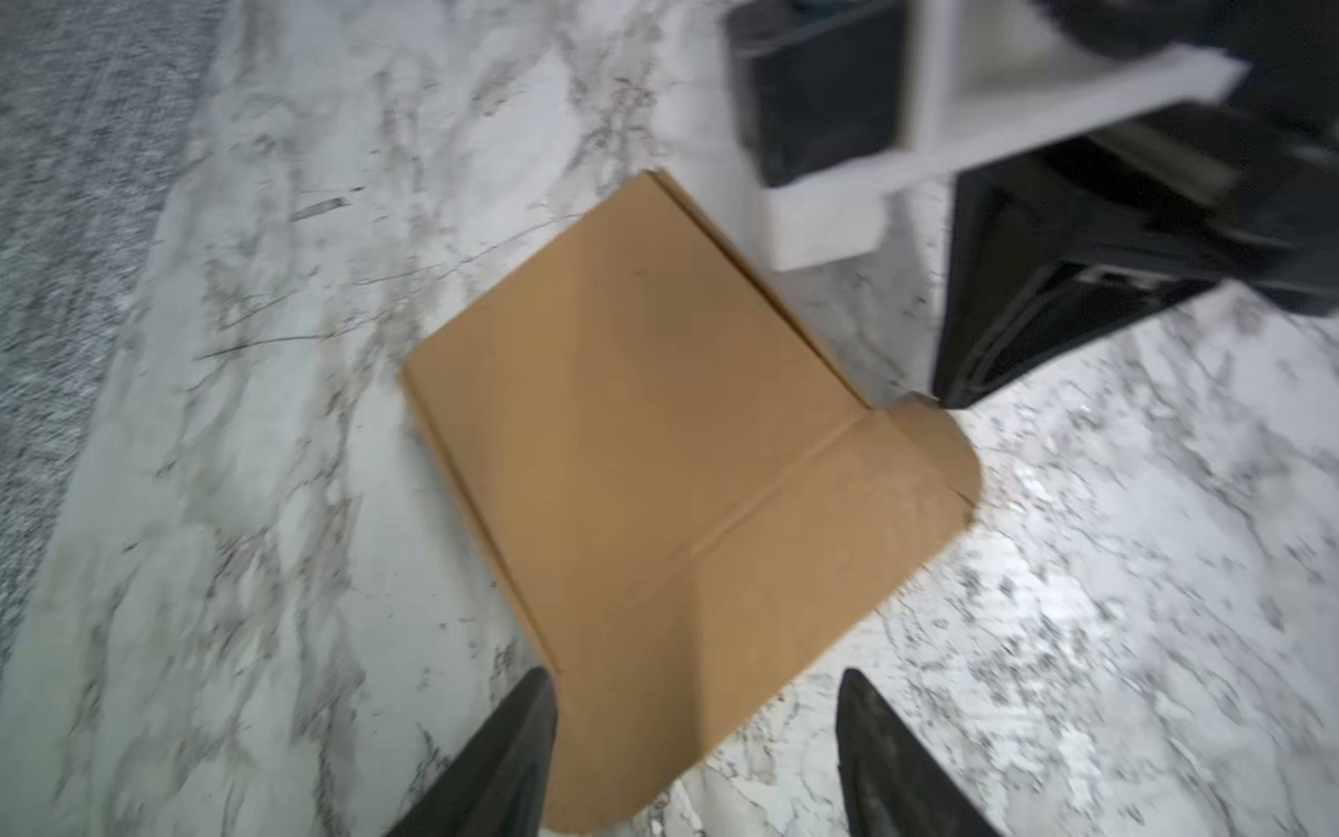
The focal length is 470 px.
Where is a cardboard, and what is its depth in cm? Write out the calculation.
Position in the image: (699, 507)
Opposite edges: (472, 305), (795, 674)
Size in pixels = √((795 - 472)² + (674 - 305)²) = 490 px
Real size ≈ 18.9 cm
Depth = focal length × real size / size in pixels = 470 × 18.9 / 490 = 18.1 cm
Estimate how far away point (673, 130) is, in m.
0.282
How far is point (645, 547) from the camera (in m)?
0.166
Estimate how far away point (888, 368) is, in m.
0.222
